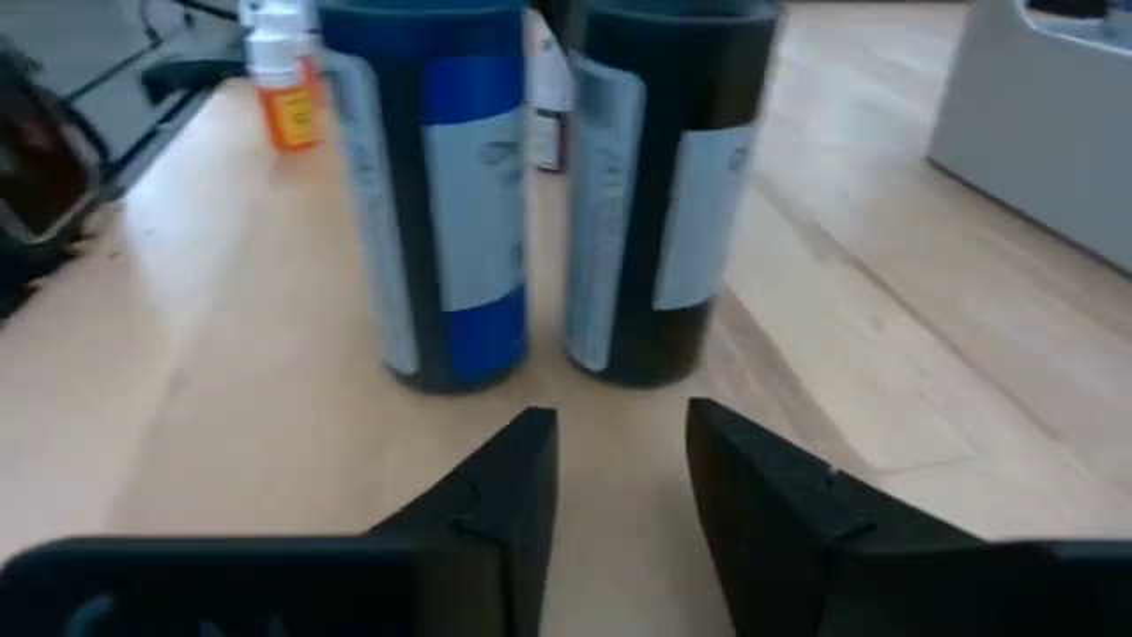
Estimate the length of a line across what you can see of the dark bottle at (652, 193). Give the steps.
Actual size ≈ 3.1 cm
Opposite edges: (570, 193), (741, 193)
Apparent size = 741 - 570 = 171 px
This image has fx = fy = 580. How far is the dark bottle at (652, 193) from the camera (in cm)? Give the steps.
Depth = focal length × actual size / apparent size = 580 × 3.1 / 171 = 10.5 cm
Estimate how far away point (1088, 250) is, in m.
0.183
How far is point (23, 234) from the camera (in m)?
0.145
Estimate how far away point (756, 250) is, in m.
0.181
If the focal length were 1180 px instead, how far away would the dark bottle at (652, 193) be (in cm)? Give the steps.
Depth = focal length × actual size / apparent size = 1180 × 3.1 / 171 = 21.4 cm
